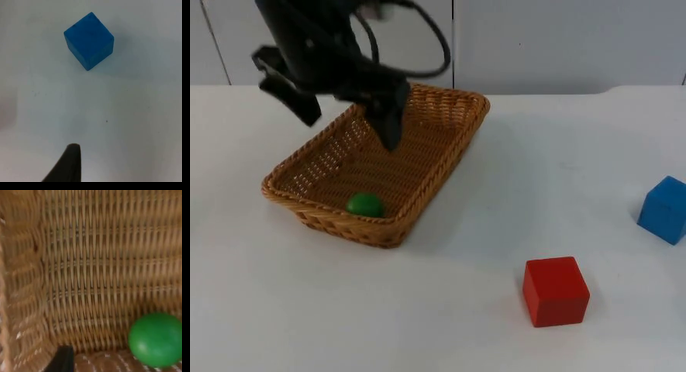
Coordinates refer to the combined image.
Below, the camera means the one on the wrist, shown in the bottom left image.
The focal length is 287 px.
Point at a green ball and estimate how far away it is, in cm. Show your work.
Location: (157, 339)
Edges: (158, 312), (158, 367)
Size in pixels = 367 - 312 = 55 px
Actual size ≈ 4.0 cm
Depth = focal length × actual size / size in pixels = 287 × 4.0 / 55 = 20.9 cm
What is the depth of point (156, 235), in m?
0.23
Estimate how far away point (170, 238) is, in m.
0.23
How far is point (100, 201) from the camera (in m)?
0.23
